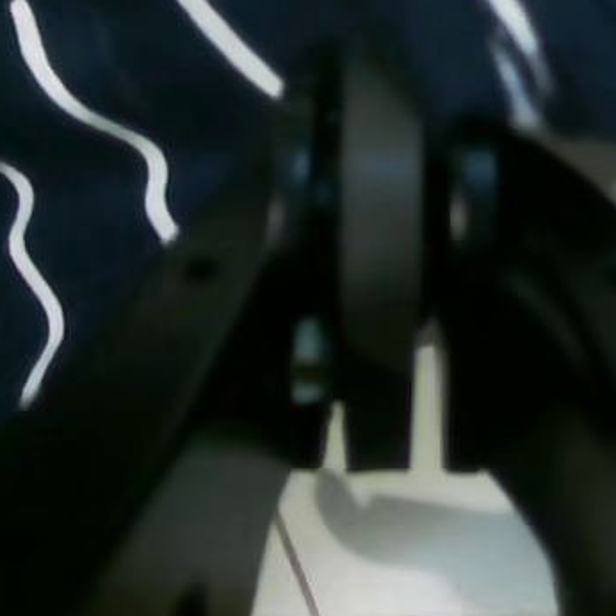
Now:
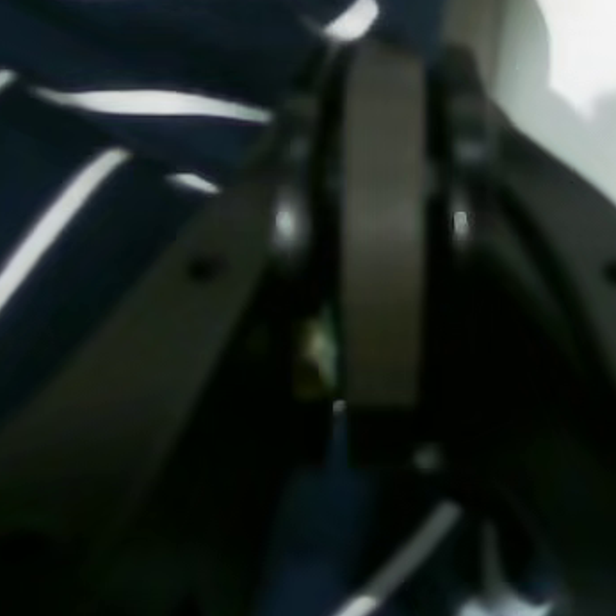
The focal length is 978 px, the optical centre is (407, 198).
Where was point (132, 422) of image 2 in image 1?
on the gripper
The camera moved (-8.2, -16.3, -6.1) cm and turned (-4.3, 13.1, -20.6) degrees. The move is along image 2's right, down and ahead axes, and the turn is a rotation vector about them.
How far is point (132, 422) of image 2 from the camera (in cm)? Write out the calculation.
Same point in image 1: it moves with the camera, so can't triangulate
Estimated depth ≈ 6.8 cm
